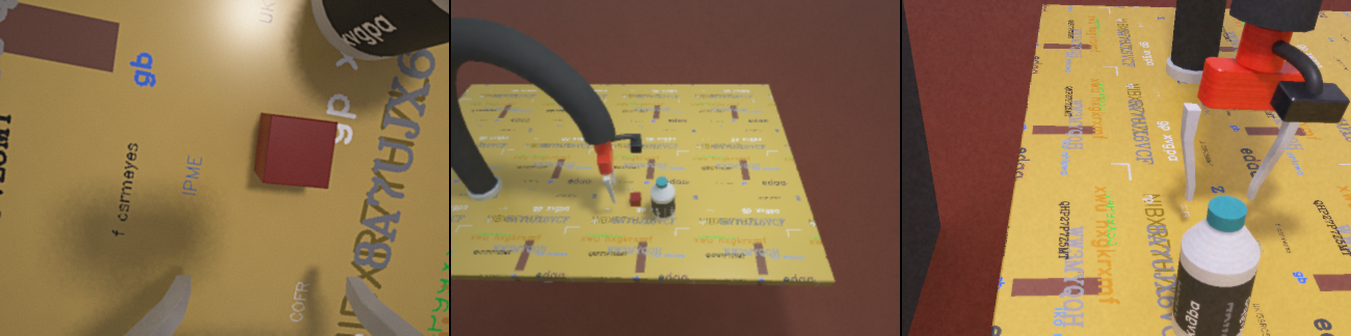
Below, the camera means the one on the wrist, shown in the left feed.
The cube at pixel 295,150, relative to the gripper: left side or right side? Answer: Right
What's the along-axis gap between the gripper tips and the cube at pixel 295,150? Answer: 1.0 centimeters
